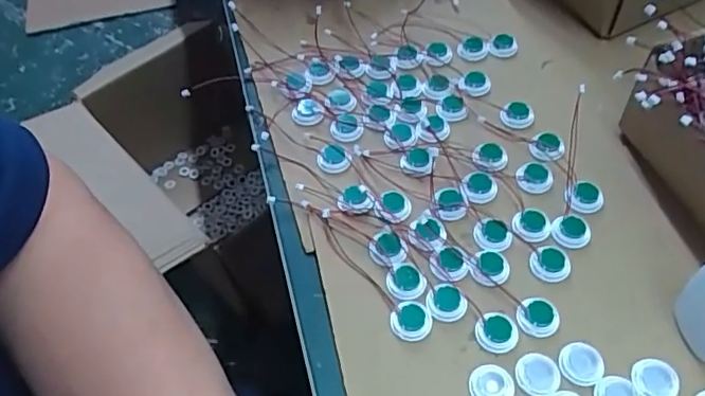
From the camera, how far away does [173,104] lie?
50.40 inches

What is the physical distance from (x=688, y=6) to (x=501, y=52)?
0.170m

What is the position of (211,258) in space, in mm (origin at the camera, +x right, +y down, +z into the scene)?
(-219, 94, 928)

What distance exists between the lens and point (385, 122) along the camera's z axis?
1.372 ft

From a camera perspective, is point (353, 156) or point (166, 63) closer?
point (353, 156)

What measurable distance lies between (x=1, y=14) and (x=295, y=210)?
1715mm

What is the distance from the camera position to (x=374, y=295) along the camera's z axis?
0.347 meters

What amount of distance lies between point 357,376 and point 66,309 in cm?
15.0

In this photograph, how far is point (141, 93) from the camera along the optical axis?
4.195 feet

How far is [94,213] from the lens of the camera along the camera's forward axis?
32.7cm

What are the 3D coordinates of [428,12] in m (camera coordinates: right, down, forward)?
(0.060, -0.147, 0.473)

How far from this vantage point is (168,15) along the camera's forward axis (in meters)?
1.636

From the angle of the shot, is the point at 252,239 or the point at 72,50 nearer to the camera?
the point at 252,239

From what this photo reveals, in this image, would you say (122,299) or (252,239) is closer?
(122,299)

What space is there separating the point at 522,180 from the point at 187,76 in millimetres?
990

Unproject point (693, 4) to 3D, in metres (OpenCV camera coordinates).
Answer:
(0.280, -0.158, 0.492)

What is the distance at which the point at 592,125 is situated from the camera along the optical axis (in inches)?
16.68

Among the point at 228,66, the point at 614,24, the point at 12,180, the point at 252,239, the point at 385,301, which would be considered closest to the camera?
the point at 12,180

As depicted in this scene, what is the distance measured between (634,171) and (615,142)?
0.024 meters

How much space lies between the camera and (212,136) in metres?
1.396

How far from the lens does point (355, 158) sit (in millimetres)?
404

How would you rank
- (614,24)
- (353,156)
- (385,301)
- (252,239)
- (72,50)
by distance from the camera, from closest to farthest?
(385,301) < (353,156) < (614,24) < (252,239) < (72,50)

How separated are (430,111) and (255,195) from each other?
89.5cm
